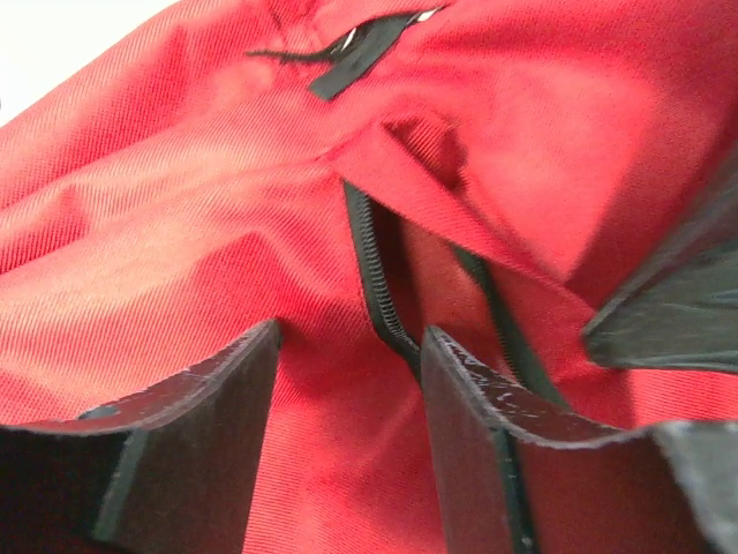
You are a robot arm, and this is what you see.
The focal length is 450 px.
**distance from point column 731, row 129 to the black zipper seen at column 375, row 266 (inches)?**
About 4.6 in.

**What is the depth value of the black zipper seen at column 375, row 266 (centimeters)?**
About 13.2 cm.

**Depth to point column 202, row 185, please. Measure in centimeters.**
About 15.0 cm.

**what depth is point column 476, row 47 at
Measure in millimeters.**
About 147 mm.

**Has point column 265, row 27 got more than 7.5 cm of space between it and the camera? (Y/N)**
Y.

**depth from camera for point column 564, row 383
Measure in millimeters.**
About 144 mm.

